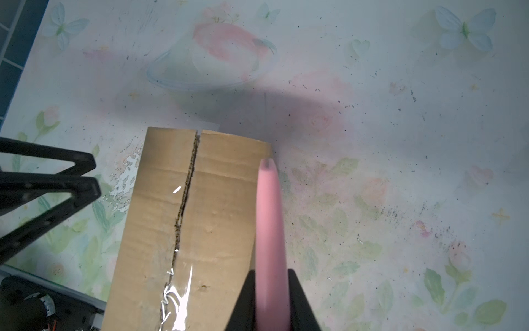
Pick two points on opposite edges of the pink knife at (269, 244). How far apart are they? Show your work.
Actual size ~ 1.1 cm
Endpoints: (255, 245), (285, 244)
Size in the image = sqrt((285 - 255)**2 + (245 - 244)**2) = 30 px
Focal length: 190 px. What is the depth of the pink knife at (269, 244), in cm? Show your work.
Depth = focal length * actual size / size in the image = 190 * 1.1 / 30 = 7.0 cm
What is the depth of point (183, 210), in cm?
17.6
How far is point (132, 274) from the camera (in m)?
0.175
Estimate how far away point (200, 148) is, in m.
0.181
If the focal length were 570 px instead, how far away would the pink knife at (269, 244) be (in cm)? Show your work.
Depth = focal length * actual size / size in the image = 570 * 1.1 / 30 = 20.9 cm
